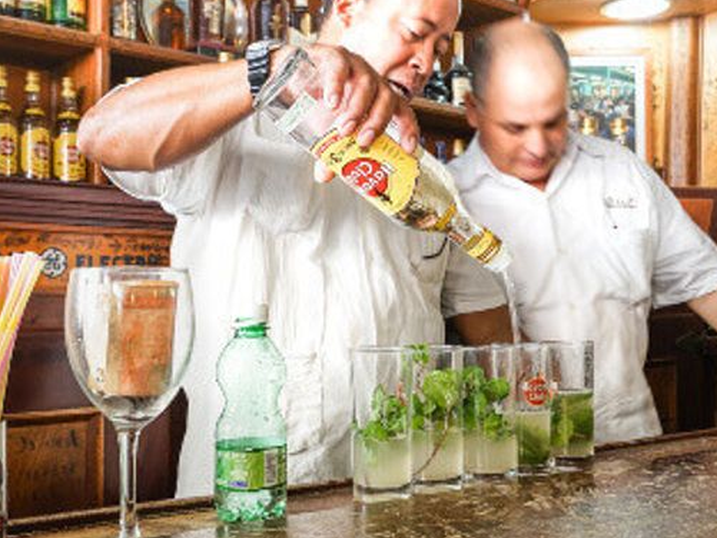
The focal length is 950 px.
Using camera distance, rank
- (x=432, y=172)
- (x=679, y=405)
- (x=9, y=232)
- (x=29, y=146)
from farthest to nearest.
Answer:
1. (x=679, y=405)
2. (x=29, y=146)
3. (x=9, y=232)
4. (x=432, y=172)

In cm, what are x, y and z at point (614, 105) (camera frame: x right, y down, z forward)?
(94, -60, 347)

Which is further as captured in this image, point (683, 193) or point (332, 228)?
point (683, 193)

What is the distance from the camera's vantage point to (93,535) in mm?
778

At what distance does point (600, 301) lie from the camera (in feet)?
6.15

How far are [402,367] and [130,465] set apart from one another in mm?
278

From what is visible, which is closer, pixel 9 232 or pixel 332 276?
pixel 332 276

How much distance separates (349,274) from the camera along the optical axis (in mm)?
1403

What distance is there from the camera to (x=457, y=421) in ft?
3.02

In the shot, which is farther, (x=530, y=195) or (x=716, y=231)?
(x=716, y=231)

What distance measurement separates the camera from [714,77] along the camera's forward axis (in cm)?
342

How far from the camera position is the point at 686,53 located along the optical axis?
3.44m

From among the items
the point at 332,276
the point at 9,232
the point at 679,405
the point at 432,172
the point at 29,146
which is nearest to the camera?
the point at 432,172

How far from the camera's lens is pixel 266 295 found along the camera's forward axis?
1345 mm

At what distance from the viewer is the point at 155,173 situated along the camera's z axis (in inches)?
47.7

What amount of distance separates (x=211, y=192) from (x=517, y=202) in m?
0.81

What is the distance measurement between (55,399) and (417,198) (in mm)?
1112

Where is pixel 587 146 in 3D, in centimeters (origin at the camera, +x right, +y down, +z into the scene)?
(49, -26, 202)

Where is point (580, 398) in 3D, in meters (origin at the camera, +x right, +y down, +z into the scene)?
(0.24, 0.14, 1.05)

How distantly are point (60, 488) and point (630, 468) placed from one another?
121 centimetres

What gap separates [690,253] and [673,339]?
0.95 metres

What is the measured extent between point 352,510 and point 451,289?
34.3 inches

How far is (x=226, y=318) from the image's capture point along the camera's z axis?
1345 mm
